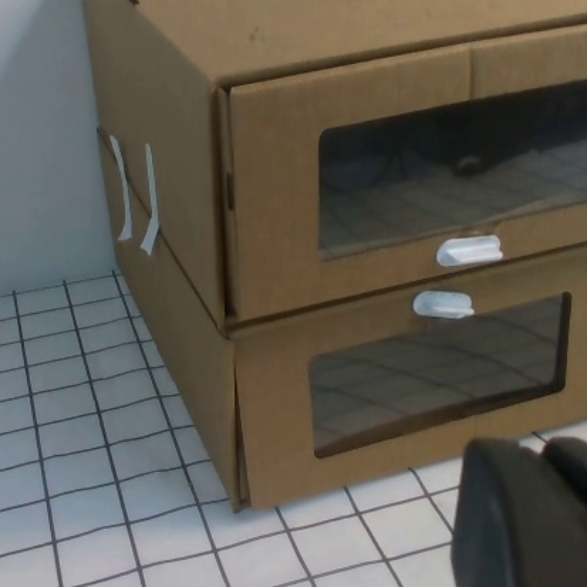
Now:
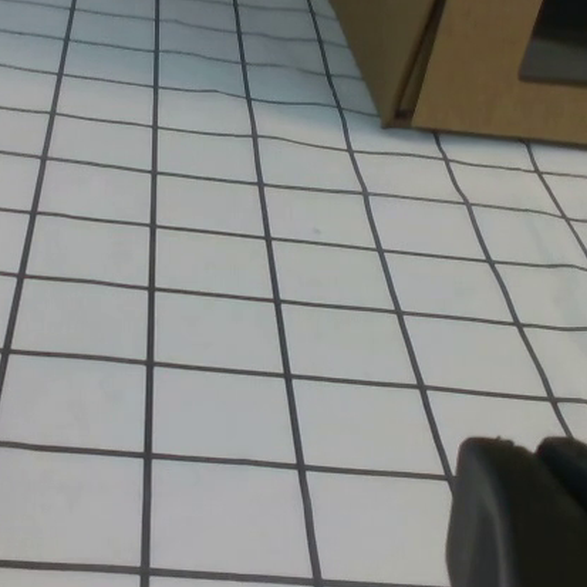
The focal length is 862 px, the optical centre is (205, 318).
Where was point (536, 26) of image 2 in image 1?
[314, 425]
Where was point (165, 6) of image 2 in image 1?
[45, 439]
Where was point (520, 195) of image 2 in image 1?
[348, 548]
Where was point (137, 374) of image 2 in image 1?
out of view
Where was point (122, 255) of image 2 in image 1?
out of view
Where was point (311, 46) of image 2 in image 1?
[165, 437]
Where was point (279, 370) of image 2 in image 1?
out of view
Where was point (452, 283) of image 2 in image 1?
out of view
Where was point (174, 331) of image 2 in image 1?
out of view
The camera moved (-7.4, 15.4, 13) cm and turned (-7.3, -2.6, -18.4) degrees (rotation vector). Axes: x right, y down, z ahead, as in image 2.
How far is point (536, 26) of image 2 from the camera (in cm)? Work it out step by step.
In image 1: (314, 425)
Lens distortion: small
With the camera's turn undone = (314, 425) rotated by (7.3, 2.6, 18.4) degrees = (330, 352)
Parallax in y = 352 − 26 = 326 px
Pixels from centre = 352 − 318 = 34 px
Depth = (focal length × move down − pixels from centre × move ahead) / parallax = (862 × 15.4 − 34 × 13) / 326 = (13274.8 − 442) / 326 = 12832.8 / 326 = 39.4 cm
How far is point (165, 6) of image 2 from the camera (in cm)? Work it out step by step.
In image 1: (45, 439)
Lens distortion: small
With the camera's turn undone = (45, 439) rotated by (7.3, 2.6, 18.4) degrees = (73, 280)
Parallax in y = 280 − 6 = 274 px
Pixels from centre = 280 − 318 = -38 px
Depth = (focal length × move down − pixels from centre × move ahead) / parallax = (862 × 15.4 − (-38) × 13) / 274 = (13274.8 − (-494)) / 274 = 13768.8 / 274 = 50.3 cm
